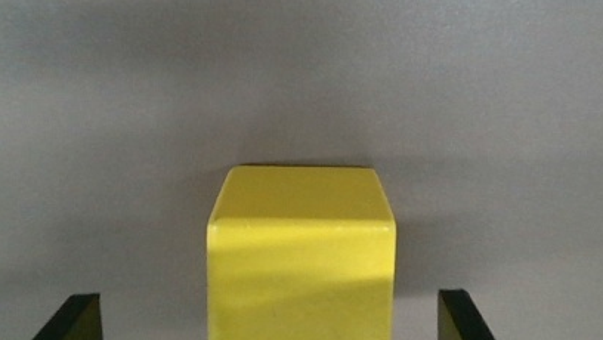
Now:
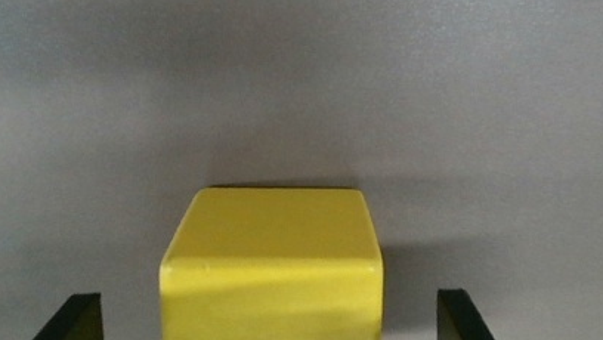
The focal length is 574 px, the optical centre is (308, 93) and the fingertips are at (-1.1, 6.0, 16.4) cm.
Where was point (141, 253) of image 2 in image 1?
[180, 223]
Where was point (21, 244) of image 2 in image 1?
[72, 215]
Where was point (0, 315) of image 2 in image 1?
[53, 278]
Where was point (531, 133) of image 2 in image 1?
[525, 120]
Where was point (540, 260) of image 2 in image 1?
[532, 234]
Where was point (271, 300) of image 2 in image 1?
[300, 255]
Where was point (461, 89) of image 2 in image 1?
[463, 81]
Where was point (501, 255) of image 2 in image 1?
[498, 228]
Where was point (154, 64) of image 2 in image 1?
[193, 57]
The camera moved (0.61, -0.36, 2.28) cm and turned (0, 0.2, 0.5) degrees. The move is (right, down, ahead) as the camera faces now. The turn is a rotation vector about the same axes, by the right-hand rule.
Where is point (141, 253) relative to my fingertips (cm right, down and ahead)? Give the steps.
Match in image 1: (180, 223)
Lens distortion: small
Without the rotation = (180, 223) rotated by (0, -0.2, -0.5) degrees = (179, 224)
Parallax in x = 179 - 141 = 38 px
Pixels from centre = 179 - 308 = -129 px
Depth = (focal length * move right - pixels from centre * move ahead) / parallax = (574 * 0.61 - (-129) * 2.28) / 38 = (350.14 - (-294.12)) / 38 = 644.26 / 38 = 17.0 cm
Right of the camera = (x - centre x) * depth / focal length = (141 - 308) * 17.0 / 574 = -4.9 cm
Down from the camera = (y - centre y) * depth / focal length = (253 - 93) * 17.0 / 574 = 4.7 cm
Offset = (right, down, depth) - fingertips = (-4.9, 4.7, 17.0) - (-1.1, 6.0, 16.4) = (-3.8, -1.3, 0.6) cm
Would closing now pinch that exact spot? maybe
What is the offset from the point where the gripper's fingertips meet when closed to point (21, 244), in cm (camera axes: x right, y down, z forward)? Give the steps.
Match in image 1: (72, 215)
Lens distortion: small
Without the rotation = (72, 215) rotated by (0, -0.2, -0.5) degrees = (71, 217)
Parallax in x = 71 - 21 = 50 px
Pixels from centre = 71 - 308 = -237 px
Depth = (focal length * move right - pixels from centre * move ahead) / parallax = (574 * 0.61 - (-237) * 2.28) / 50 = (350.14 - (-540.36)) / 50 = 890.5 / 50 = 17.8 cm
Right of the camera = (x - centre x) * depth / focal length = (21 - 308) * 17.8 / 574 = -8.9 cm
Down from the camera = (y - centre y) * depth / focal length = (244 - 93) * 17.8 / 574 = 4.7 cm
Offset = (right, down, depth) - fingertips = (-8.9, 4.7, 17.8) - (-1.1, 6.0, 16.4) = (-7.8, -1.3, 1.4) cm
Would closing now pinch that exact spot? no
